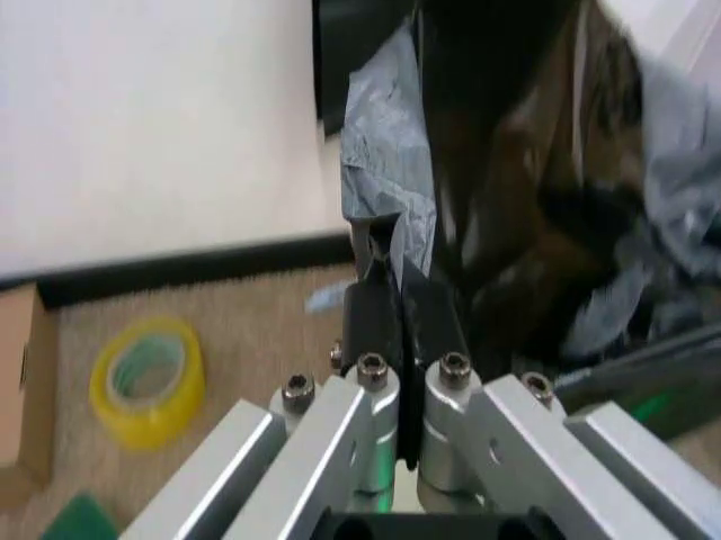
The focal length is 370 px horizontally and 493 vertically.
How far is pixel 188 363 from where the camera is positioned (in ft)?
1.476

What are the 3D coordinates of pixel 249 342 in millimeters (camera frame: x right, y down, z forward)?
(-158, 72, 524)

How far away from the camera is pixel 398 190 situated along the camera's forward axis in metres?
0.134

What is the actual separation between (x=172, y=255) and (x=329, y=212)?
23.7 centimetres

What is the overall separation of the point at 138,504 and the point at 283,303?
268mm

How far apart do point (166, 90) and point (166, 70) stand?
0.70 inches

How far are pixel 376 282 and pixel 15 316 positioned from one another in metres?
0.534

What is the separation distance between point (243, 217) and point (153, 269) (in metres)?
0.147

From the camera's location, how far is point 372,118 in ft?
0.456

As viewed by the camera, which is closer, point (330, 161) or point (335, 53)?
point (335, 53)

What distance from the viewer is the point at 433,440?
93 millimetres

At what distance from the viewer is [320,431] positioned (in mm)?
72

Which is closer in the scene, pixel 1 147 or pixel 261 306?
pixel 1 147

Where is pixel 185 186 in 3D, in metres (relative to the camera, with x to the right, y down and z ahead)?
(-0.232, -0.090, 0.481)

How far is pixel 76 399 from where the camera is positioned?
1.472 feet

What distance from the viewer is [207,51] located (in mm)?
405

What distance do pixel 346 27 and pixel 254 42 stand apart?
0.109m

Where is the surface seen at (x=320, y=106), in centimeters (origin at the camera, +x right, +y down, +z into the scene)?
(-4.6, -15.3, 43.5)

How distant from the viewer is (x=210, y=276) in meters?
0.565

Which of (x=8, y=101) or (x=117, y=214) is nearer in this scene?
(x=8, y=101)

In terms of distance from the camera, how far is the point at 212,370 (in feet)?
1.616
